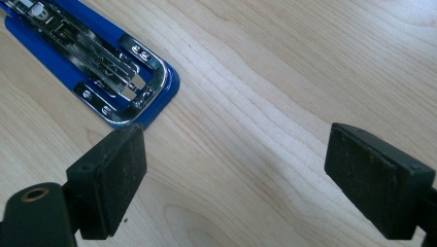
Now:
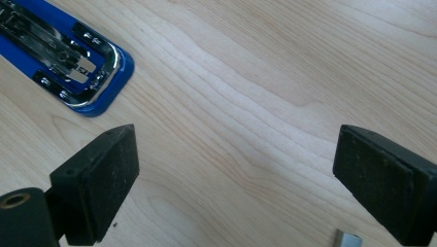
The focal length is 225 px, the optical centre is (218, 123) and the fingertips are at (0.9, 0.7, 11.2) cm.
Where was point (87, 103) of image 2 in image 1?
[129, 121]
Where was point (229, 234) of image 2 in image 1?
out of view
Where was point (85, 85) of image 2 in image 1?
[129, 102]
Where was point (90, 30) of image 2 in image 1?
[137, 42]
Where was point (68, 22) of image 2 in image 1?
[115, 32]
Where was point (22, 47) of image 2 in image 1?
[66, 57]
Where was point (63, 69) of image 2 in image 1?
[110, 84]
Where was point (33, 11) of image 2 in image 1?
[81, 20]
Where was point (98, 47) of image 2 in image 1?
[147, 62]
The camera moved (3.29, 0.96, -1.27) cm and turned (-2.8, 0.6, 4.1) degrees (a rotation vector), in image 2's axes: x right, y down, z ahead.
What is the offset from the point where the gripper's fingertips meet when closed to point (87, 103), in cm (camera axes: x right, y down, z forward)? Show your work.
In image 1: (129, 121)
Lens distortion: small
Corrected for the turn = (129, 121) rotated by (2.8, -0.6, -4.1) degrees = (126, 116)
Shift in x = 126 - 87 = 39 px
Pixels from centre = 126 - 218 = -92 px
Depth = (focal length · move right - pixels from centre · move ahead) / shift = (225 · 3.29 - (-92) · (-1.27)) / 39 = (740.25 - 116.84) / 39 = 623.41 / 39 = 16.0 cm
Right of the camera = (x - centre x) · depth / focal length = (87 - 218) · 16.0 / 225 = -9.3 cm
Down from the camera = (y - centre y) · depth / focal length = (103 - 123) · 16.0 / 225 = -1.4 cm
From the fingertips = (right, down, depth) - fingertips = (-9.3, -1.4, 16.0) - (0.9, 0.7, 11.2) = (-10.2, -2.1, 4.8) cm
Is that point where the fingertips would close? no
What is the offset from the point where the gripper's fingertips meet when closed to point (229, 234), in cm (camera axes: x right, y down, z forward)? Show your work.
In image 1: out of view, so can't triangulate
Estimated depth ≈ 15.4 cm
Right of the camera = (x - centre x) · depth / focal length = (229 - 218) · 15.4 / 225 = 0.8 cm
Down from the camera = (y - centre y) · depth / focal length = (234 - 123) · 15.4 / 225 = 7.6 cm
From the fingertips = (right, down, depth) - fingertips = (0.8, 7.6, 15.4) - (0.9, 0.7, 11.2) = (-0.1, 6.9, 4.2) cm
Is that point where the fingertips would close? no
